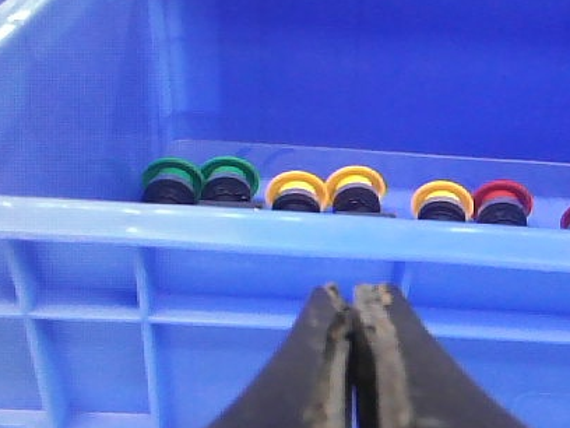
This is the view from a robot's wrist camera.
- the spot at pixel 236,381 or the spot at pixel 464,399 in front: The spot at pixel 464,399.
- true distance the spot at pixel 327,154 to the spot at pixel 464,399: 41.4 centimeters.
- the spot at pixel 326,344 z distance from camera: 9.1 centimeters.
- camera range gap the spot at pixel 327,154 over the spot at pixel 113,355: 29.6 centimeters.
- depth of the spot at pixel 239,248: 15.9 centimeters.
